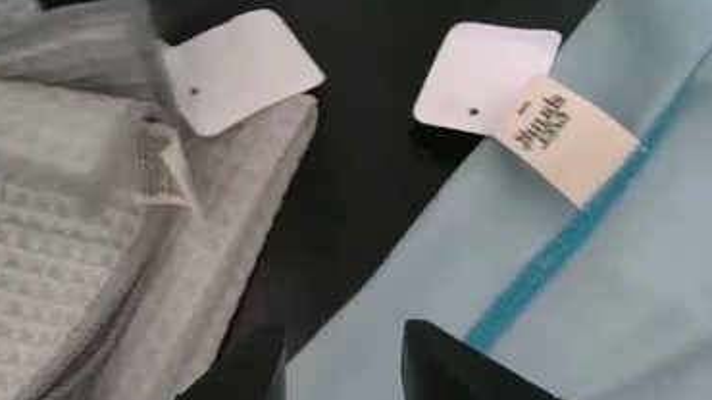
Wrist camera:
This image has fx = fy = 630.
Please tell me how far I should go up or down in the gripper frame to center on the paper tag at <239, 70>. Up: 3.9 centimeters.
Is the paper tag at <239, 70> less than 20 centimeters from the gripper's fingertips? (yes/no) Yes.
